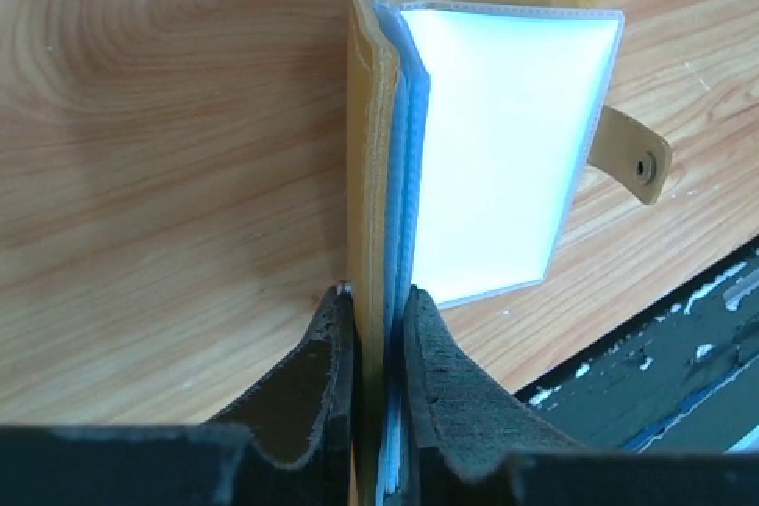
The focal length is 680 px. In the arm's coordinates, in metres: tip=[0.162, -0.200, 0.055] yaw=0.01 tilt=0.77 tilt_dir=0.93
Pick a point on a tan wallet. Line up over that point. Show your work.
Tan wallet: at (631, 153)
Where the gripper would land: (295, 240)
Error right in the picture ≈ 0.099 m
Error up in the picture ≈ 0.021 m
Picture right, in the arm's axes = (cos(yaw), sin(yaw)) = (cos(0.01), sin(0.01)) = (1.000, 0.010)
Picture up, in the arm's axes = (-sin(yaw), cos(yaw)) = (-0.010, 1.000)
Move = error right × picture right + error up × picture up = 0.099 × (1.000, 0.010) + 0.021 × (-0.010, 1.000) = (0.099, 0.022) m
New position = tip + move = (0.162, -0.200) + (0.099, 0.022) = (0.261, -0.178) m
Length of the move = √(0.099² + 0.022²) = 0.101 m
Already lined up (within 0.02 m)? 0.101 ≥ 0.02, so no
